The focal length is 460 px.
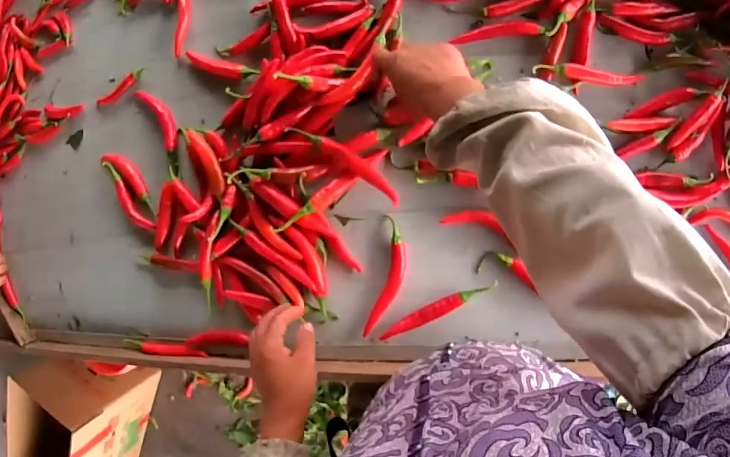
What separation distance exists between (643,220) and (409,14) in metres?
0.450

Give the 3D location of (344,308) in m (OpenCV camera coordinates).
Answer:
(-0.026, 0.106, 0.599)

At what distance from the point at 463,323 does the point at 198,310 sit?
15.46 inches

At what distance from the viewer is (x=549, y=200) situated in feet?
1.000

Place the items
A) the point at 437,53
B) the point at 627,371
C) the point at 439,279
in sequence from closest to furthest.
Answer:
the point at 627,371, the point at 437,53, the point at 439,279

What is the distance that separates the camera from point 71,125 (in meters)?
0.710

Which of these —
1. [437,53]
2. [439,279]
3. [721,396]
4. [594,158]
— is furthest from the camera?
[439,279]

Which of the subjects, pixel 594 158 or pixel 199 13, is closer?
pixel 594 158

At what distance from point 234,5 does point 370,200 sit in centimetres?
36.7

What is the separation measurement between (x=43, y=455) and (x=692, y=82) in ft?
6.563

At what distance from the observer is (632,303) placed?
0.758 feet

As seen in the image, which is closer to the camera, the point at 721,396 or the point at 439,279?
the point at 721,396

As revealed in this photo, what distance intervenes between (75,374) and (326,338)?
1.181 meters

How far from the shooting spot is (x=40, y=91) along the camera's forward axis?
74.2 cm

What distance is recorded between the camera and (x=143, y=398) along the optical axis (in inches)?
56.34

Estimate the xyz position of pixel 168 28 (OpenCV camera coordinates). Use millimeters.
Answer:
(-313, -338, 653)

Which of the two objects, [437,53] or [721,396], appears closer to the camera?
[721,396]

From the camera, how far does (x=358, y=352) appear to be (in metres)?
0.602

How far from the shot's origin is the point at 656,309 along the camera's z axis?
0.216 metres

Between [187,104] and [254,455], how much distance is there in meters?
0.504

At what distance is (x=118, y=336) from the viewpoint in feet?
2.306

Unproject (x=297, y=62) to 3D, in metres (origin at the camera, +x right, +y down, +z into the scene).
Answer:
(-0.086, -0.219, 0.572)

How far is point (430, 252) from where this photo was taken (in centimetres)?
57.4
